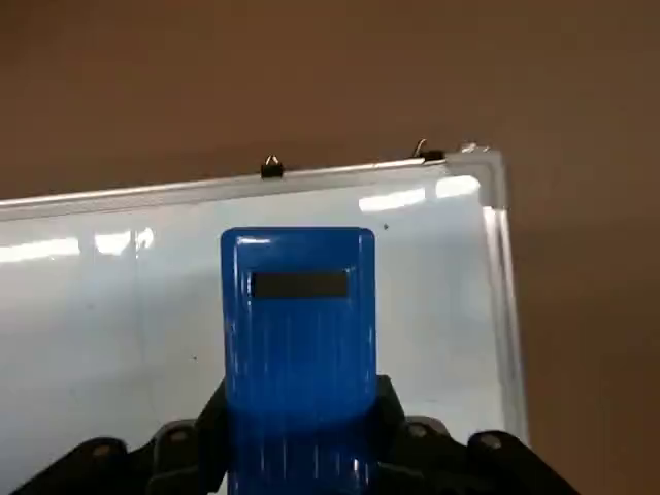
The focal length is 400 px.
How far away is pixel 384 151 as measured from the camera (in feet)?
1.017

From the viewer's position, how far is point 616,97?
1.064ft

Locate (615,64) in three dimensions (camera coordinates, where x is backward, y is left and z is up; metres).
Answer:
(-0.324, -0.232, 0.151)

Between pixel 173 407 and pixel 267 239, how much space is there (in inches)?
9.19

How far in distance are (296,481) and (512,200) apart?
0.897 feet

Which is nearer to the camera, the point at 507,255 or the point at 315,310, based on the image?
the point at 315,310

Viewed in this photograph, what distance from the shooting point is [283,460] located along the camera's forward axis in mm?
126

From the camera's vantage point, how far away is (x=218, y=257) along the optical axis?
0.972 feet

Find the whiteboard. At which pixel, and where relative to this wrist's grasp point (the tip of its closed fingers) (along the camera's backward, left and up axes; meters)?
[104,310], offset (-0.135, 0.158, 0.009)

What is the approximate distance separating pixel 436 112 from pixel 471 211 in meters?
0.083

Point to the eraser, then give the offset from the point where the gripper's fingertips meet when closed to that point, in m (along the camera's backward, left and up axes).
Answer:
(300, 321), offset (0.031, 0.001, 0.032)

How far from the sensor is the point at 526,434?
0.321 meters

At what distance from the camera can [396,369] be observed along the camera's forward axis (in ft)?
1.012

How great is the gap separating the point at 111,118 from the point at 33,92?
0.192 ft

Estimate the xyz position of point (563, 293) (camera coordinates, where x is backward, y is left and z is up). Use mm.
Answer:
(-323, -189, -36)

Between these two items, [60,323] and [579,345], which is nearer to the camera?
[60,323]

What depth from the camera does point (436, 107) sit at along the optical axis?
1.029 ft

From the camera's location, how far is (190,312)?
0.296m

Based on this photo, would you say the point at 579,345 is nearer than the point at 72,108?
No
